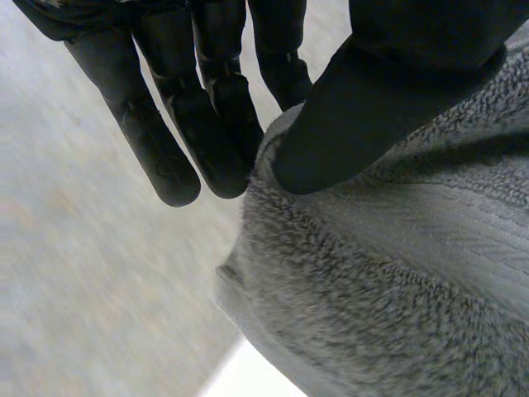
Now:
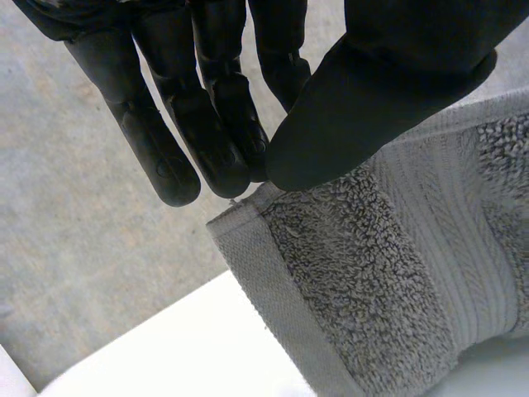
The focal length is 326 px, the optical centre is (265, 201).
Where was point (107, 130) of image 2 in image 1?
[95, 229]
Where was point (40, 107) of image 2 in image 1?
[20, 232]
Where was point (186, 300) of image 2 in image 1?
[230, 365]
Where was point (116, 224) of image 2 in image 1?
[136, 318]
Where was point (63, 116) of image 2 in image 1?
[46, 232]
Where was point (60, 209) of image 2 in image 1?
[75, 326]
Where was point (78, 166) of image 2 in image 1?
[79, 276]
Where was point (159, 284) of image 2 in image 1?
[198, 359]
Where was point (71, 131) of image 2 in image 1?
[60, 245]
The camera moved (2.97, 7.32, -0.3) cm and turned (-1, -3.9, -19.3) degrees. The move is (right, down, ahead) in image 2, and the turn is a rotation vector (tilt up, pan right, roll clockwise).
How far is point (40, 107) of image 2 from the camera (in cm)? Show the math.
Same point in image 1: (20, 232)
Lens distortion: small
With the camera's turn undone = (20, 232) rotated by (1, 3.9, 19.3) degrees = (57, 150)
Shift in y = 150 - 107 = 43 px
Pixels from centre = 150 - 201 = -51 px
Depth = (focal length * move down - pixels from centre * move ahead) / shift = (326 * 7.32 - (-51) * (-0.3)) / 43 = (2386.32 - 15.3) / 43 = 2371.02 / 43 = 55.1 cm
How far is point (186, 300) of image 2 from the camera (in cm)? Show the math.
Same point in image 1: (230, 365)
Lens distortion: small
With the camera's turn undone = (230, 365) rotated by (1, 3.9, 19.3) degrees = (202, 340)
Shift in y = 340 - 300 = 40 px
Pixels from centre = 340 - 201 = 139 px
Depth = (focal length * move down - pixels from centre * move ahead) / shift = (326 * 7.32 - 139 * (-0.3)) / 40 = (2386.32 - (-41.7)) / 40 = 2428.02 / 40 = 60.7 cm
